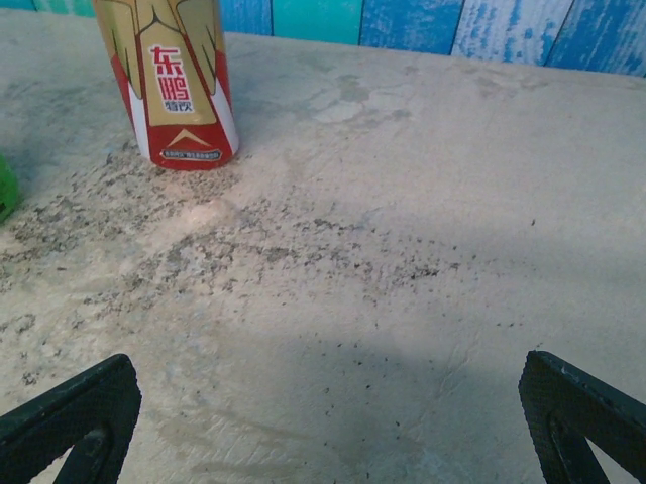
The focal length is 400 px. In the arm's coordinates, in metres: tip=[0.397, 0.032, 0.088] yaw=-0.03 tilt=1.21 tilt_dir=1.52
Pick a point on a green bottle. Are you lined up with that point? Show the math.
Green bottle: pixel (4, 188)
Spot straight below the gripper: (321, 458)
Offset right in the image ≈ -0.189 m
Offset up in the image ≈ 0.137 m
Image right, in the arm's axes = (cos(yaw), sin(yaw)) = (cos(-0.03), sin(-0.03)) = (1.000, -0.030)
Image up, in the arm's axes = (-sin(yaw), cos(yaw)) = (0.030, 1.000)
Move = offset right · image right + offset up · image up = -0.189 · (1.000, -0.030) + 0.137 · (0.030, 1.000) = (-0.185, 0.143) m
New position = tip + move = (0.397, 0.032) + (-0.185, 0.143) = (0.212, 0.175) m
Distance to move = √((-0.185)² + 0.143²) = 0.234 m
Lined up (within 0.02 m)? 0.234 ≥ 0.02, so no
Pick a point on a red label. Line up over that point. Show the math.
Red label: pixel (176, 96)
Spot straight below the gripper: (321, 458)
Offset right in the image ≈ -0.086 m
Offset up in the image ≈ 0.170 m
Image right, in the arm's axes = (cos(yaw), sin(yaw)) = (cos(-0.03), sin(-0.03)) = (1.000, -0.030)
Image up, in the arm's axes = (-sin(yaw), cos(yaw)) = (0.030, 1.000)
Move = offset right · image right + offset up · image up = -0.086 · (1.000, -0.030) + 0.170 · (0.030, 1.000) = (-0.081, 0.173) m
New position = tip + move = (0.397, 0.032) + (-0.081, 0.173) = (0.316, 0.205) m
Distance to move = √((-0.081)² + 0.173²) = 0.191 m
Lined up to begin with (within 0.02 m)? 0.191 ≥ 0.02, so no
